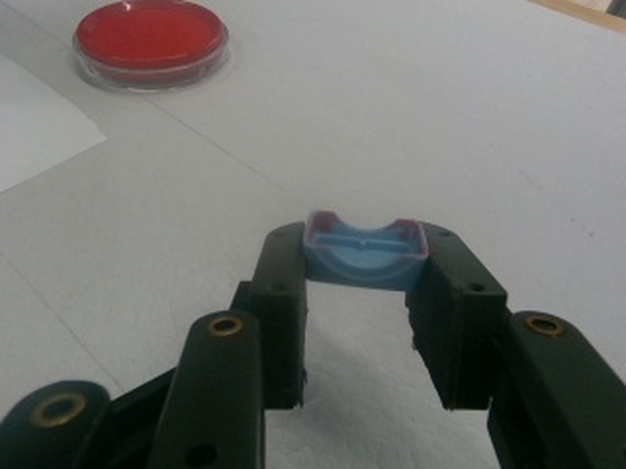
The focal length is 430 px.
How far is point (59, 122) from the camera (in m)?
0.193
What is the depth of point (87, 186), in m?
0.169
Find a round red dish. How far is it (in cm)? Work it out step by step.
Location: (149, 43)
Edges: (75, 43), (225, 43)
Span in pixels = 225 - 75 = 150 px
Actual span: about 7.5 cm
Depth = focal length * actual span / span in pixels = 430 * 7.5 / 150 = 21.5 cm
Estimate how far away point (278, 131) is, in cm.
20.2
